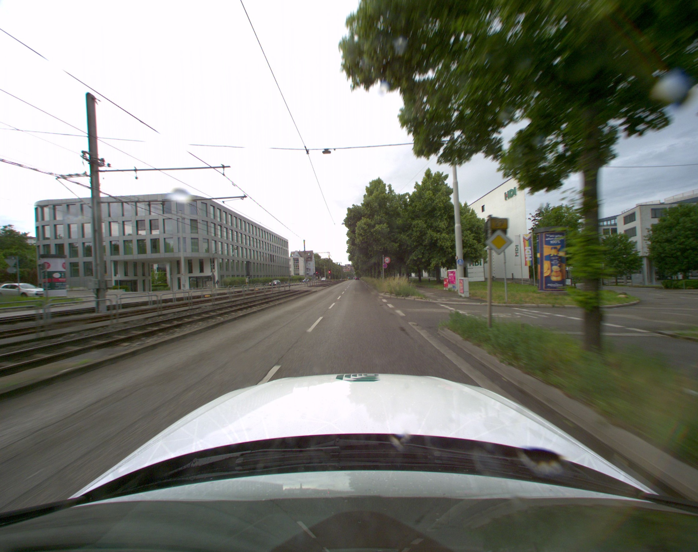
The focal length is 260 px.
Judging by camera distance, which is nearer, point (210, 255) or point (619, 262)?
point (210, 255)

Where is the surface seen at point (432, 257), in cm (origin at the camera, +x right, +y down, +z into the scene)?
(869, -184, 2874)

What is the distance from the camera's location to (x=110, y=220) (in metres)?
47.5

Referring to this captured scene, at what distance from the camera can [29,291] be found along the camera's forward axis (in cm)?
2711

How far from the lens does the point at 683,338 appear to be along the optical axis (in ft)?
19.2

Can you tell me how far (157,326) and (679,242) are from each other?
51864mm

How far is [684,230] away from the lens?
30898mm

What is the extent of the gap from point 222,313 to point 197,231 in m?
45.1

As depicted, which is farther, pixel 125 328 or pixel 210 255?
pixel 210 255

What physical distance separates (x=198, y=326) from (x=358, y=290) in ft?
63.9

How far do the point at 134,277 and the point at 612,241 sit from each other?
102 metres

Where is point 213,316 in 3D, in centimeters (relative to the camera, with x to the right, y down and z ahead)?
(-626, 183, 1164)

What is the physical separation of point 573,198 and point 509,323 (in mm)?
3461

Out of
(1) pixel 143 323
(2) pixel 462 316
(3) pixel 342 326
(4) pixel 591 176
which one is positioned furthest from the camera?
(1) pixel 143 323

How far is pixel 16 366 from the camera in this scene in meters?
5.76

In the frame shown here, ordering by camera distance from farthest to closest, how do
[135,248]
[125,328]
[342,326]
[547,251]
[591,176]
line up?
[135,248], [547,251], [125,328], [342,326], [591,176]

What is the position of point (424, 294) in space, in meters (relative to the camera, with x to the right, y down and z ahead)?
(5.09, 1.44, 18.78)

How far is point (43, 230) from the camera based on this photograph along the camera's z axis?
159ft

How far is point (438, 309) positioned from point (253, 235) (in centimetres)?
7089

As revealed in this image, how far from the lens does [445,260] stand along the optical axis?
30507 millimetres

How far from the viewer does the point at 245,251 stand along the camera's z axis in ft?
226

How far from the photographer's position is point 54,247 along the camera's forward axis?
47.9 meters

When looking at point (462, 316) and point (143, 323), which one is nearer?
point (462, 316)
